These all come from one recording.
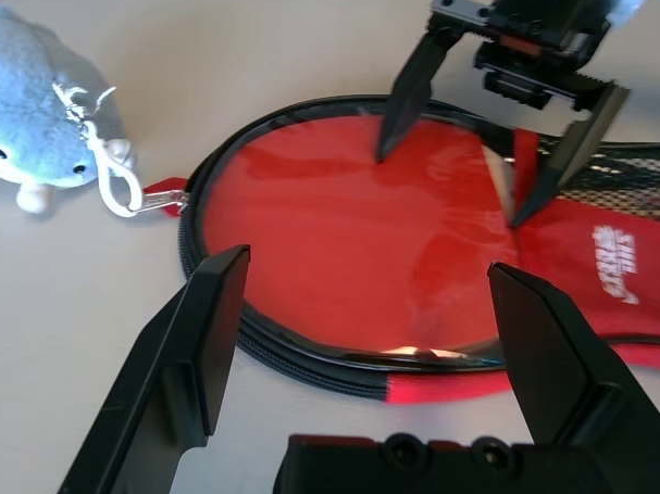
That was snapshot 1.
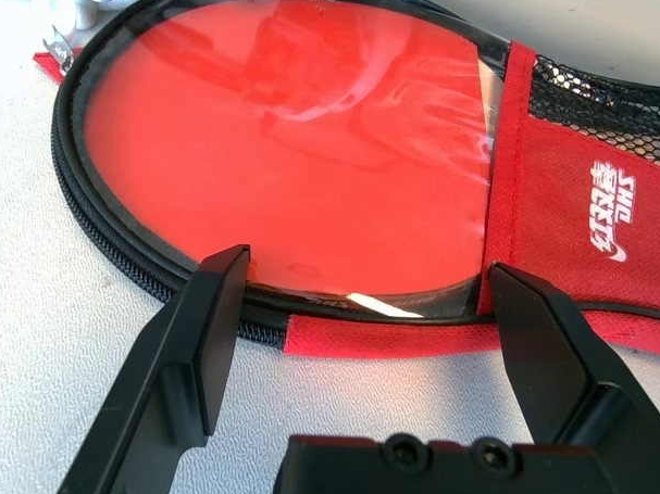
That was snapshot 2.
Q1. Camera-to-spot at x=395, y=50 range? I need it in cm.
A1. 17.6

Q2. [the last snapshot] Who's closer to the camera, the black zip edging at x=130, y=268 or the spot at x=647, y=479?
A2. spot at x=647, y=479

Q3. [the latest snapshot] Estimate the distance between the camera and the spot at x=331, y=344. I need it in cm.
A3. 11.9

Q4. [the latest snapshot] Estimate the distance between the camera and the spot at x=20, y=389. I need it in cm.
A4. 11.7

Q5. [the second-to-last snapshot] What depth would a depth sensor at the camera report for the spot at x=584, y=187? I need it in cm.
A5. 21.7

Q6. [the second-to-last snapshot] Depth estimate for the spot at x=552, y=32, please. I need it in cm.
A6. 20.2

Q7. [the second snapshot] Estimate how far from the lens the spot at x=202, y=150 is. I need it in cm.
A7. 14.2

